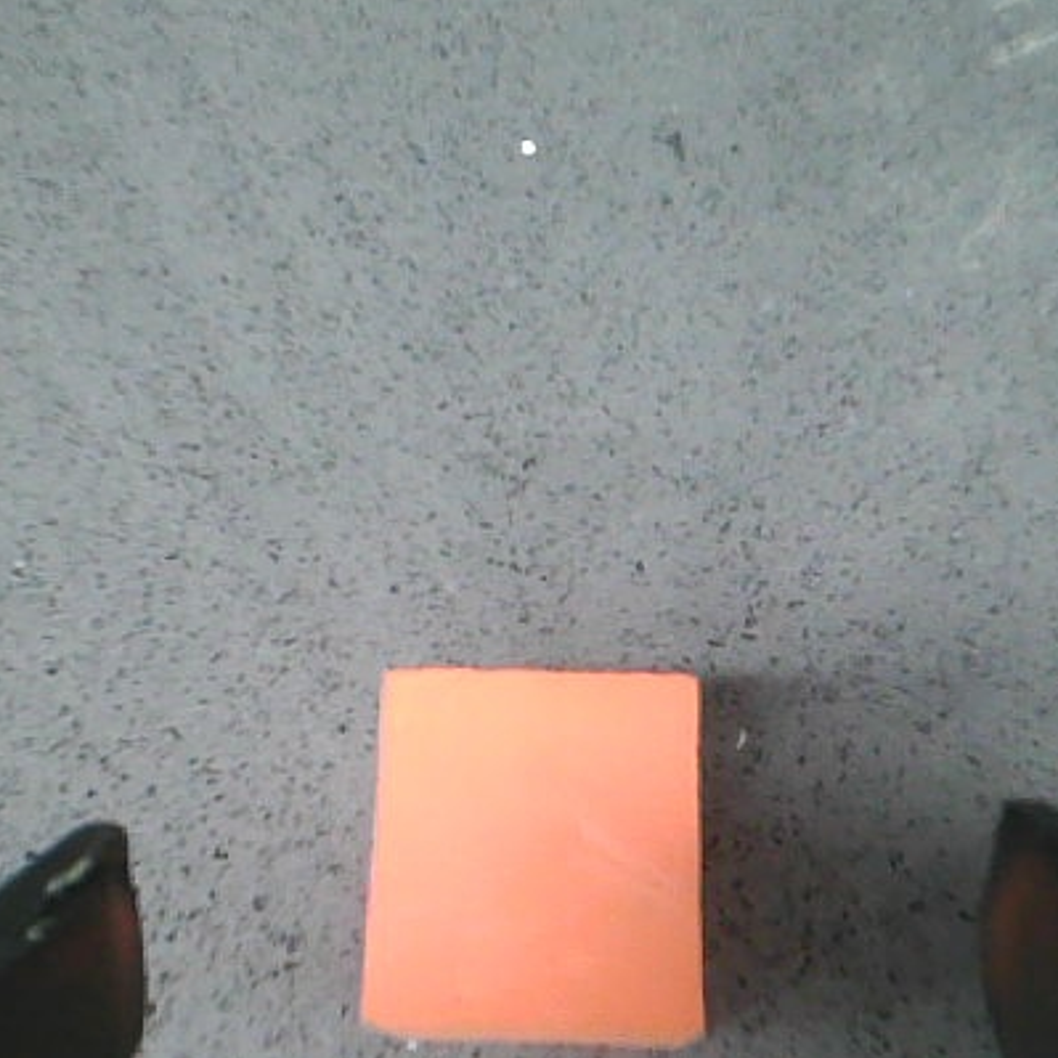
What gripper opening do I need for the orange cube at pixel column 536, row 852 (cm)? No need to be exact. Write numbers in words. six centimetres
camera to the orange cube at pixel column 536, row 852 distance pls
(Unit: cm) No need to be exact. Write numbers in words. twenty-three centimetres
